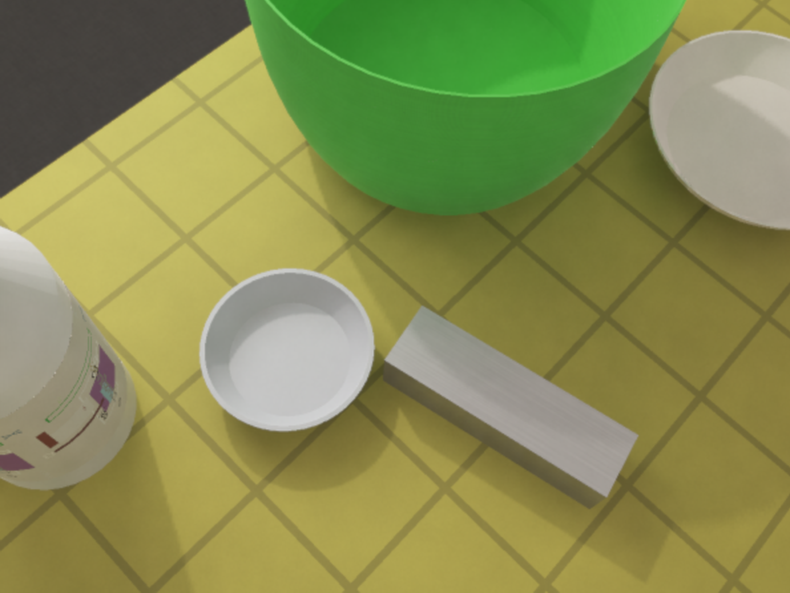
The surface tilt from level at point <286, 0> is 75 deg.
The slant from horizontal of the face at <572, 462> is 0 deg.
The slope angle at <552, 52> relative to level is 0 deg.
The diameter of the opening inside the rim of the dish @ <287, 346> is 0.06 metres.
